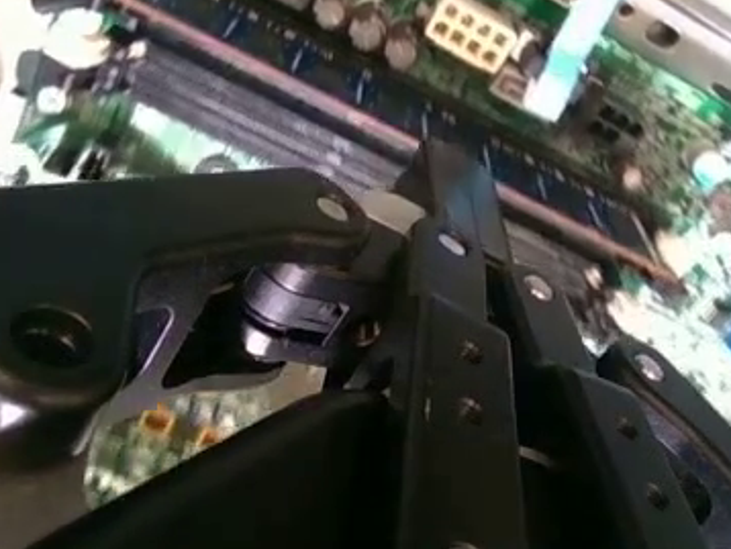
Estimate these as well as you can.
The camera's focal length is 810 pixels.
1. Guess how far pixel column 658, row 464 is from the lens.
Somewhere near 9 cm.
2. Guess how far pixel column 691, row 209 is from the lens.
Somewhere near 21 cm.
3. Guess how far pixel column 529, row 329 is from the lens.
Somewhere near 11 cm.
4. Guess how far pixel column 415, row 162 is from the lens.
Somewhere near 15 cm.
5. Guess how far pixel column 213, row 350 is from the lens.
Somewhere near 11 cm.
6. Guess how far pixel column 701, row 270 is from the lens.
Somewhere near 22 cm.
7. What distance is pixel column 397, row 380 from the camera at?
Around 9 cm.
